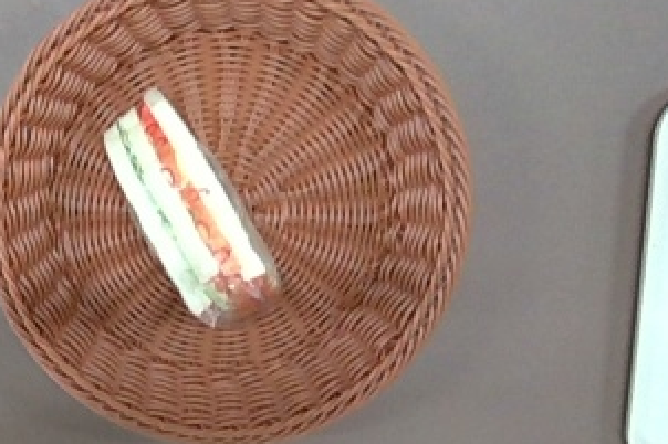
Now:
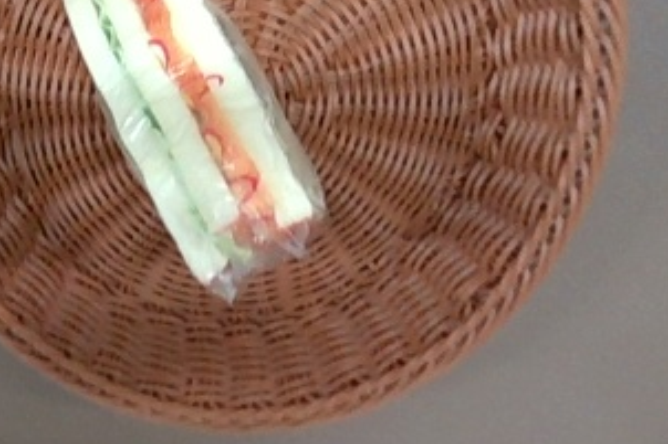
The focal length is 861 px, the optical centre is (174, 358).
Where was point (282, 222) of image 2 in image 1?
[246, 276]
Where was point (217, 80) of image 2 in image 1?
[205, 192]
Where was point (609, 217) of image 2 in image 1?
[486, 296]
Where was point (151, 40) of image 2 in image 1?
[163, 168]
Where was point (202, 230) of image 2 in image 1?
[195, 282]
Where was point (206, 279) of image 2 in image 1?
[198, 313]
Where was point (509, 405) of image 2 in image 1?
[427, 440]
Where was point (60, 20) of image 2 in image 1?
[101, 158]
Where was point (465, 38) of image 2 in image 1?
[372, 172]
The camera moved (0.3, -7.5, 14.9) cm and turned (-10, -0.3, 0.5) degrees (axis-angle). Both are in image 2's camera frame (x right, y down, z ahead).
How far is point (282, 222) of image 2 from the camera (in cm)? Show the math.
In image 1: (246, 276)
Lens distortion: small
With the camera's turn undone = (246, 276) rotated by (10, 0.3, -0.5) degrees = (252, 119)
Disparity in y = 119 - 222 = -103 px
Pixels from centre = 119 - 358 = -239 px
Depth = (focal length * move down - pixels from centre * move ahead) / disparity = (861 * (-7.5) - (-239) * 14.9) / (-103) = (-6457.5 - (-3561.1)) / (-103) = -2896.4 / (-103) = 28.1 cm
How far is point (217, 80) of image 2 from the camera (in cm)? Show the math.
In image 1: (205, 192)
Lens distortion: small
With the camera's turn undone = (205, 192) rotated by (10, 0.3, -0.5) degrees = (209, 29)
Disparity in y = 29 - 80 = -51 px
Pixels from centre = 29 - 358 = -329 px
Depth = (focal length * move down - pixels from centre * move ahead) / disparity = (861 * (-7.5) - (-329) * 14.9) / (-51) = (-6457.5 - (-4902.1)) / (-51) = -1555.4 / (-51) = 30.5 cm
